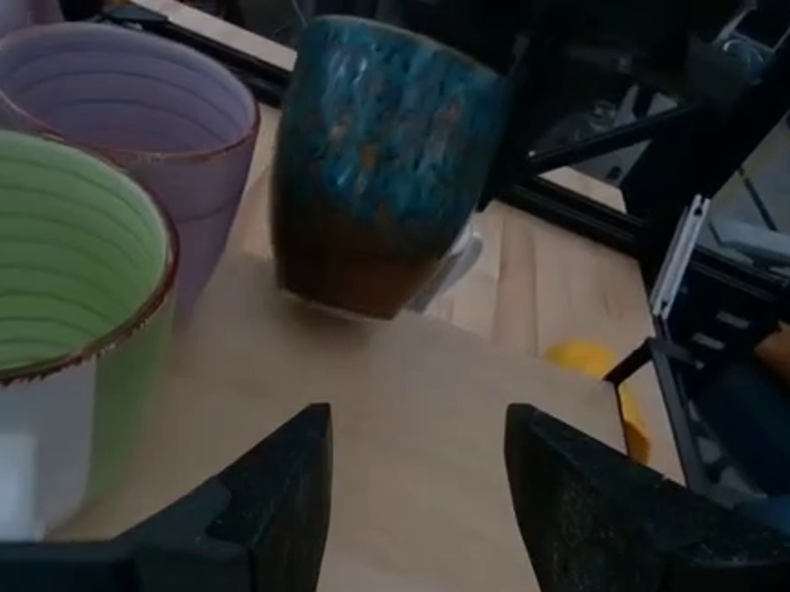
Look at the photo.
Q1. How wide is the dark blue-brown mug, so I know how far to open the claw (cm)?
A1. 8.6

